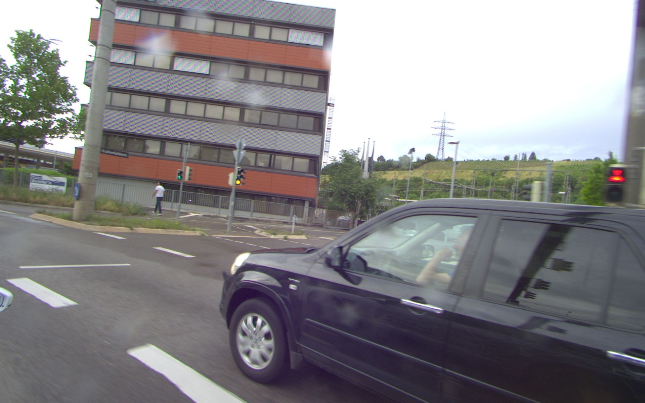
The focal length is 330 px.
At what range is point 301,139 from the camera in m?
31.6

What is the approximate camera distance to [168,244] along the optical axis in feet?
32.5

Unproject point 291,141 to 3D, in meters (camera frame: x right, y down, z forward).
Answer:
(-3.15, -6.38, 31.63)

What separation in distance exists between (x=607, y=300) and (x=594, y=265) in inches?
63.4

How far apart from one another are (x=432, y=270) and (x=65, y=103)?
22648 mm

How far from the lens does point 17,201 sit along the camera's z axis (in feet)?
54.3

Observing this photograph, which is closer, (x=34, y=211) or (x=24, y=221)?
(x=24, y=221)

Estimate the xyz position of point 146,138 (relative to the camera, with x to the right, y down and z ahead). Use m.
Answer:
(-16.97, -6.60, 31.66)

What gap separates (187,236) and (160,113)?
2384 cm

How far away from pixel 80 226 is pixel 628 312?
13180mm

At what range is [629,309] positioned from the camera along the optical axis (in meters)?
2.56

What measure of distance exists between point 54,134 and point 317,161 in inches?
817

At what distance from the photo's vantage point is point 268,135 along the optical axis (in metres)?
31.6

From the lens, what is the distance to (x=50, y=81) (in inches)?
686

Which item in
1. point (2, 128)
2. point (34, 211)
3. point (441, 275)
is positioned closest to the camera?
point (441, 275)

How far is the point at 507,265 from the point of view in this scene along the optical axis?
187 cm

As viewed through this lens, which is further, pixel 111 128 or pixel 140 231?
pixel 111 128

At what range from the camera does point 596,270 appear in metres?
1.59

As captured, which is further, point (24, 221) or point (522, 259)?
point (24, 221)

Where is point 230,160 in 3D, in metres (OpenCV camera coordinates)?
(-9.04, -4.65, 32.10)

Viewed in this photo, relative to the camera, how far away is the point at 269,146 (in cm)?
3158

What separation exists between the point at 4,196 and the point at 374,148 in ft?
89.4

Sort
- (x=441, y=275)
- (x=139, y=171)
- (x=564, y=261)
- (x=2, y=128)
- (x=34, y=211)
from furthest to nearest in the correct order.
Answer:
(x=139, y=171) → (x=2, y=128) → (x=34, y=211) → (x=441, y=275) → (x=564, y=261)
